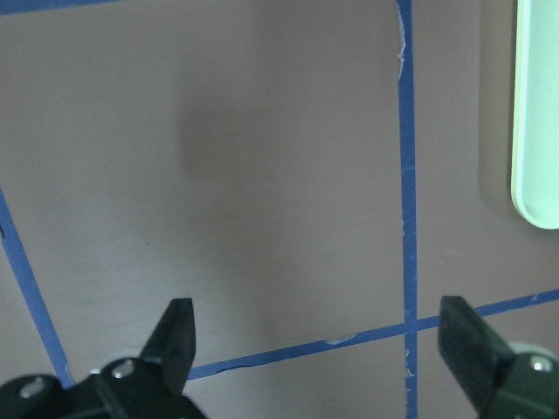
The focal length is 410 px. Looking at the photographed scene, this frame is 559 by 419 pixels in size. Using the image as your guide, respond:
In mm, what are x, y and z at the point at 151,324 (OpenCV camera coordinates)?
(-88, 76, 267)

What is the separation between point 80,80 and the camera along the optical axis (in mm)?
214

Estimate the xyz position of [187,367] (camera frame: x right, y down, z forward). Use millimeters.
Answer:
(-33, 53, 134)

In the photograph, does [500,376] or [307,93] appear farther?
[307,93]

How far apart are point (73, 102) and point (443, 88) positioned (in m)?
0.211

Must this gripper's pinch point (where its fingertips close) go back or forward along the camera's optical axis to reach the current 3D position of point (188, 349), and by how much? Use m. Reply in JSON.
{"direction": "back", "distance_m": 0.024}

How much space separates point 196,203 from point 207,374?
0.411 feet

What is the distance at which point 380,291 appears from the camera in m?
0.287

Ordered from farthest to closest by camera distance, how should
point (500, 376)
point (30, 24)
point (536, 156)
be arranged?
point (536, 156), point (30, 24), point (500, 376)

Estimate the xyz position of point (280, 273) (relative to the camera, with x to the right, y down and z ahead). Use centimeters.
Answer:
(-0.4, 4.3, 27.0)

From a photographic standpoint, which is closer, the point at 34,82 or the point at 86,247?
the point at 34,82

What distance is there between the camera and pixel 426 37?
0.236 metres

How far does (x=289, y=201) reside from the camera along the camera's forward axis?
25.5 centimetres

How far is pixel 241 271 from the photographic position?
265 millimetres

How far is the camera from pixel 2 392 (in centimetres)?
9.2

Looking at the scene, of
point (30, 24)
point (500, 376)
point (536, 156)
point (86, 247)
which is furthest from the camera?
point (536, 156)

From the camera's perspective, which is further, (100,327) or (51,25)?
(100,327)

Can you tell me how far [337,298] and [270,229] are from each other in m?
0.071

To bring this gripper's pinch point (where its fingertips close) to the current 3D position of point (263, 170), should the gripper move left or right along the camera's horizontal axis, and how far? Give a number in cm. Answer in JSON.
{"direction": "left", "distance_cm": 2.5}

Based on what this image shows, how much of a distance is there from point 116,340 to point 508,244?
0.912 ft

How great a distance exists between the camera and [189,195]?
0.244 meters

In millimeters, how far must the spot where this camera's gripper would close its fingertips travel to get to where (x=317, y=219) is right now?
108

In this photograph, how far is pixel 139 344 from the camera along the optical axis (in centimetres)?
27.1

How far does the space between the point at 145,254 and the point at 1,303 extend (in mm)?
91

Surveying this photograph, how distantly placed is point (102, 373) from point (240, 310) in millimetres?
180

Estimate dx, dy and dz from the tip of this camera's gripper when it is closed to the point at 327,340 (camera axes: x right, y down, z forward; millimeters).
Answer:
(18, 56, 134)

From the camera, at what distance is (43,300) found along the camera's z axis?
250 millimetres
